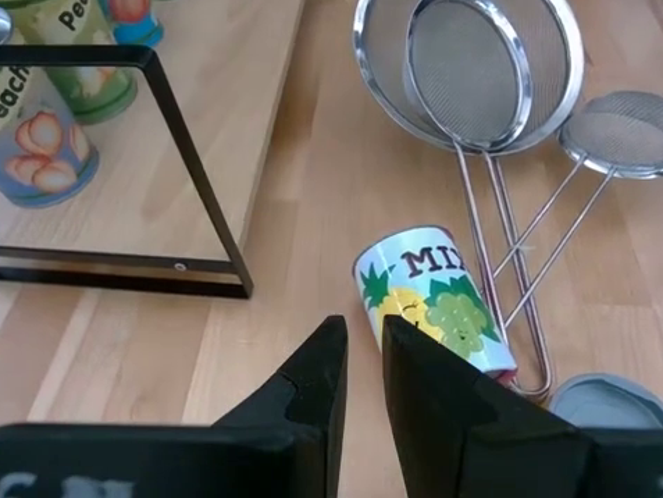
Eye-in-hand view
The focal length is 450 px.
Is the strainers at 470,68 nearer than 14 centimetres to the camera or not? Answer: No
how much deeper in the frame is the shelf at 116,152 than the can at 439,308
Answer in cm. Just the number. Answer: 9.5
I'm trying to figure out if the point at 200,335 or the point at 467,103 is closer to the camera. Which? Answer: point at 200,335
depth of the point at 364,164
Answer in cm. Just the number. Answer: 36.4
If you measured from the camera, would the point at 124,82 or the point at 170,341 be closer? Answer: point at 170,341
